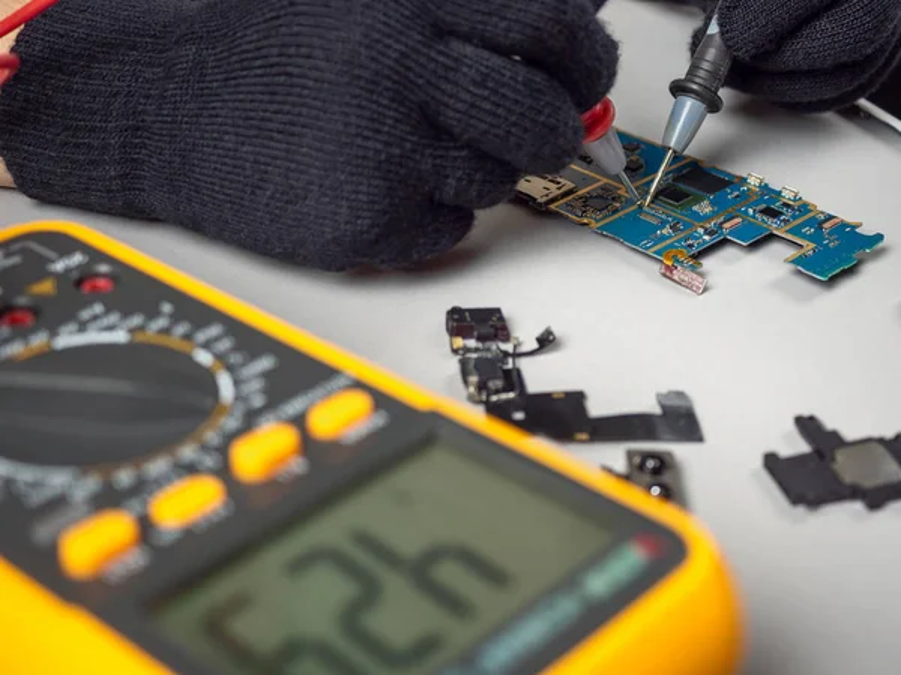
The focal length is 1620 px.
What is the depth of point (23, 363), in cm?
32.7
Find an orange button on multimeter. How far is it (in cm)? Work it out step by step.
Pixel: (96, 543)
Edge pixels: (60, 566), (135, 519)
Span in the image = √((135 - 60)² + (566 - 519)²) = 89 px
True span ≈ 1.6 cm
Depth = focal length · true span / span in the image = 1620 · 1.6 / 89 = 29.1 cm
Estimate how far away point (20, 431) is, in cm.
31.5
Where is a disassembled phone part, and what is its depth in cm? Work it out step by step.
Pixel: (697, 213)
Edge pixels: (520, 183), (877, 243)
Span in the image = √((877 - 520)² + (243 - 183)²) = 362 px
True span ≈ 10.0 cm
Depth = focal length · true span / span in the image = 1620 · 10.0 / 362 = 44.8 cm
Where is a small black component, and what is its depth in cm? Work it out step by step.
Pixel: (548, 408)
Edge pixels: (452, 345), (702, 438)
Span in the image = √((702 - 452)² + (438 - 345)²) = 267 px
True span ≈ 6.2 cm
Depth = focal length · true span / span in the image = 1620 · 6.2 / 267 = 37.6 cm
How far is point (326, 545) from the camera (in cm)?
29.9
